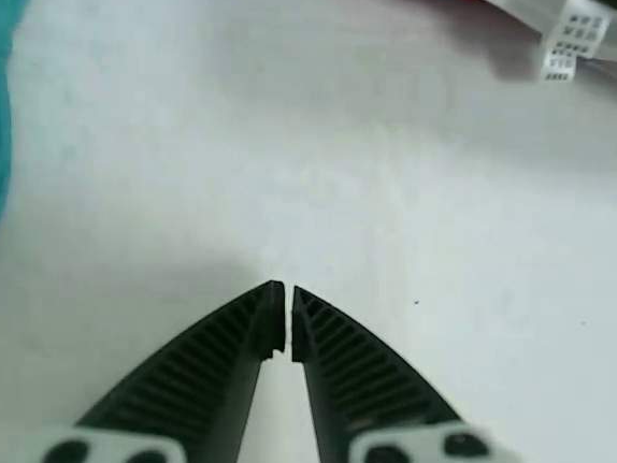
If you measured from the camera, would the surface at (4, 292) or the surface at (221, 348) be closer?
the surface at (221, 348)

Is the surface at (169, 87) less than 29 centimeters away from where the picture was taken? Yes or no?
yes

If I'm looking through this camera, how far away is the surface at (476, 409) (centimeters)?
about 14.5 centimeters

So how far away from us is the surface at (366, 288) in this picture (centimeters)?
about 14.4 centimeters

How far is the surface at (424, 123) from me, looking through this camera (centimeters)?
about 15.1 centimeters

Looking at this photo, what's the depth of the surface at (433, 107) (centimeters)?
about 15.2 centimeters

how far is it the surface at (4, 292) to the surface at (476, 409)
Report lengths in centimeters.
about 13.7 centimeters

